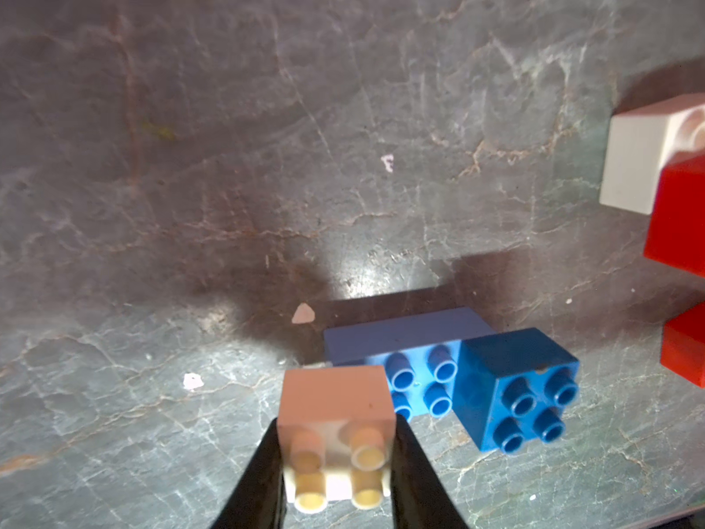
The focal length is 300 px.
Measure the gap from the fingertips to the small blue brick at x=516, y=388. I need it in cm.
Roughly 6 cm.
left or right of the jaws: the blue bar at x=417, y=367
Should be right.
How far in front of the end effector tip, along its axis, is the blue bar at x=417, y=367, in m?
Approx. 0.02 m.
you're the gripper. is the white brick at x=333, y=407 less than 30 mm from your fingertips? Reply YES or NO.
YES.
